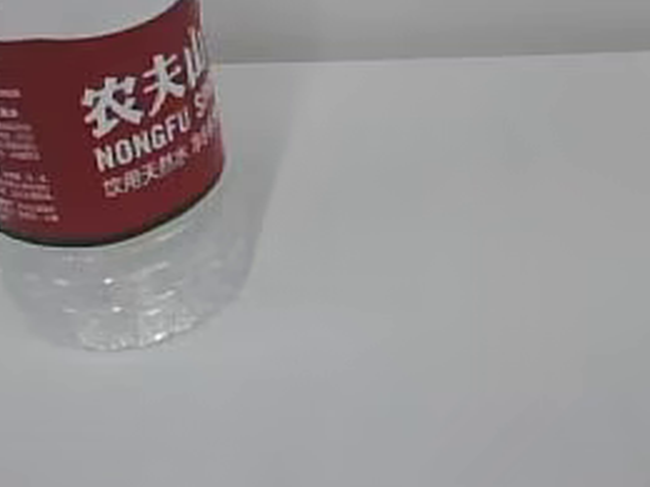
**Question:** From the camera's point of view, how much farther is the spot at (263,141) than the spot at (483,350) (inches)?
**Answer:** 3.7 inches

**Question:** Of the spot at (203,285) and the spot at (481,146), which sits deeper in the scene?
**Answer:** the spot at (481,146)

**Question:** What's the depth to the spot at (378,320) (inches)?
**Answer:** 11.9 inches

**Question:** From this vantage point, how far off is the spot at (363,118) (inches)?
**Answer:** 15.3 inches

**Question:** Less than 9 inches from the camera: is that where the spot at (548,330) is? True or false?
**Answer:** false

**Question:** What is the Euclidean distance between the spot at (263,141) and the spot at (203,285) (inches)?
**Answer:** 3.5 inches

